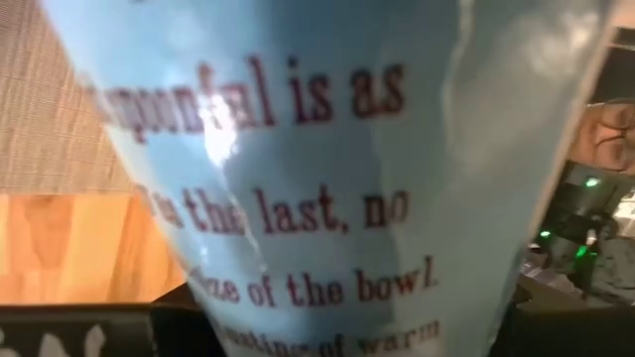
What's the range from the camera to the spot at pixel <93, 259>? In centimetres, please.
30.9 centimetres.
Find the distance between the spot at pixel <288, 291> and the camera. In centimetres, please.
5.0 centimetres.
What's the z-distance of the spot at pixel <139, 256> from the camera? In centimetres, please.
34.9 centimetres.
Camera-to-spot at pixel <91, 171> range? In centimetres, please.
27.6 centimetres.
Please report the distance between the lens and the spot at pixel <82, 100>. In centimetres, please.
25.0 centimetres.
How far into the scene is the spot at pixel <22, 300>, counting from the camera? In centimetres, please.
27.2 centimetres.
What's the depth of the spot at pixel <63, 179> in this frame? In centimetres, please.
26.0 centimetres.
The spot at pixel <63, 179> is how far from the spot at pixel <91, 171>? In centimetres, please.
2.1 centimetres.
